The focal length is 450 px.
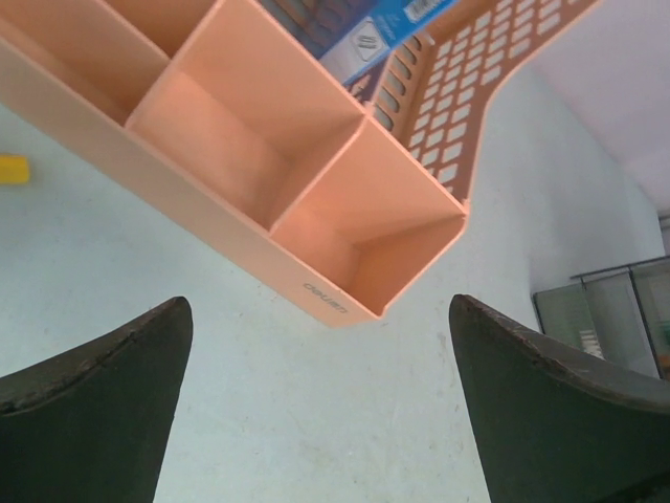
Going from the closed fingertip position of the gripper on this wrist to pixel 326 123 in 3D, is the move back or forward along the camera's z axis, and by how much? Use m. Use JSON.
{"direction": "forward", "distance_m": 0.078}

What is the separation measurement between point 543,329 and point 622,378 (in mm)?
407

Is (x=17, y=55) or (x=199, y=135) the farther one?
(x=199, y=135)

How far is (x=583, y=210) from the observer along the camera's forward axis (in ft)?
2.011

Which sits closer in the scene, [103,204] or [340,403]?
[103,204]

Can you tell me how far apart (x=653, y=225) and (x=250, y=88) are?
33.65 inches

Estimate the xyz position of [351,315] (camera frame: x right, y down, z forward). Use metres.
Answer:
(0.009, 0.037, 0.260)

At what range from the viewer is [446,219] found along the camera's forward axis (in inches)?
10.14

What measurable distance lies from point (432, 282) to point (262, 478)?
198mm

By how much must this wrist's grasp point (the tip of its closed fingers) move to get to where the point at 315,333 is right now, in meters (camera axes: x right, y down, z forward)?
(-0.006, 0.032, 0.126)

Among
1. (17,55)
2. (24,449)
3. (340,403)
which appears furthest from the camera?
(340,403)

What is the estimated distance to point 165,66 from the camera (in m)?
0.187

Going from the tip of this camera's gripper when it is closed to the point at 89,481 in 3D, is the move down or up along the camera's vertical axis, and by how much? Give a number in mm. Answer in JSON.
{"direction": "down", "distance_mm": 26}

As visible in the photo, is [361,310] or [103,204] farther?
[361,310]

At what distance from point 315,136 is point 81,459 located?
0.188m

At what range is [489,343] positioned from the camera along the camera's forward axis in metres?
0.114

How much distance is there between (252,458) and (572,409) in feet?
0.627

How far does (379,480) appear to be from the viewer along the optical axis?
0.913 ft

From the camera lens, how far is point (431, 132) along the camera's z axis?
0.336 metres

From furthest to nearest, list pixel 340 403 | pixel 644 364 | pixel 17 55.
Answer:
pixel 644 364 > pixel 340 403 > pixel 17 55

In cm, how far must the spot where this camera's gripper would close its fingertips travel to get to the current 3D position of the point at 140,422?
6.3

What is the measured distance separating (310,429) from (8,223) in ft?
0.599

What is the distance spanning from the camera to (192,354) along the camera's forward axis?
0.223 meters

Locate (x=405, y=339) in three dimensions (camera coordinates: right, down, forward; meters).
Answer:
(0.051, 0.063, 0.326)

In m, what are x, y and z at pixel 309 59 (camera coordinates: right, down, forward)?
(-0.012, -0.086, 0.201)

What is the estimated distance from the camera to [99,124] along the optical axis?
187 mm

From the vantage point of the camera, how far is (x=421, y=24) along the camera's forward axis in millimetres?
185
